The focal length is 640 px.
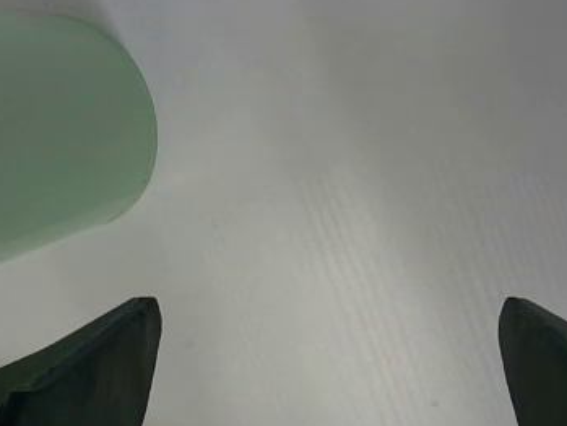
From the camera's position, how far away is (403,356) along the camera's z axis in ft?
0.94

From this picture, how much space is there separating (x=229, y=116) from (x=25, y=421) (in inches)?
8.49

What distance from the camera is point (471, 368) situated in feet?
0.90

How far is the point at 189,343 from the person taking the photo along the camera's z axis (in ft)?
1.09

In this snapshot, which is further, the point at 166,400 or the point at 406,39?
the point at 166,400

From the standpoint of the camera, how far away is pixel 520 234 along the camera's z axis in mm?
253

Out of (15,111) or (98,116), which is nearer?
(15,111)

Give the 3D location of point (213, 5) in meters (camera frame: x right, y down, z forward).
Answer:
(-0.030, -0.090, 0.282)

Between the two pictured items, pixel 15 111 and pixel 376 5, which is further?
pixel 376 5

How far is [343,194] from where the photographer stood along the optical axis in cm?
27.9

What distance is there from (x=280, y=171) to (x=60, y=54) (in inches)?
4.02

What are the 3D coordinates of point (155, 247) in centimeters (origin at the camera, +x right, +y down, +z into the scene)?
(-6.4, 1.8, 32.5)

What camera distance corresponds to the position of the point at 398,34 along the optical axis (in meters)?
0.25

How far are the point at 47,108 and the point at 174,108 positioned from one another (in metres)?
0.07

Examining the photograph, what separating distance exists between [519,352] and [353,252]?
0.15 metres

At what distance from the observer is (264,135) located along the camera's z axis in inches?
11.32

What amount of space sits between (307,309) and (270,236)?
39mm

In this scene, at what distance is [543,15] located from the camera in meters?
0.23

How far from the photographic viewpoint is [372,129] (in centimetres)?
26.7

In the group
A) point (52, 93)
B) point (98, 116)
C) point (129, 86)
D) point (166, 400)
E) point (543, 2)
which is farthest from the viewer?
point (166, 400)

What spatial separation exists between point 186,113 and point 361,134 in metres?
0.09

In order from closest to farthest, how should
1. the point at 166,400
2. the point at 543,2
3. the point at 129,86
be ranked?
the point at 543,2 < the point at 129,86 < the point at 166,400

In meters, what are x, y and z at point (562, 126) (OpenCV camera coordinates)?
(0.108, -0.034, 0.238)
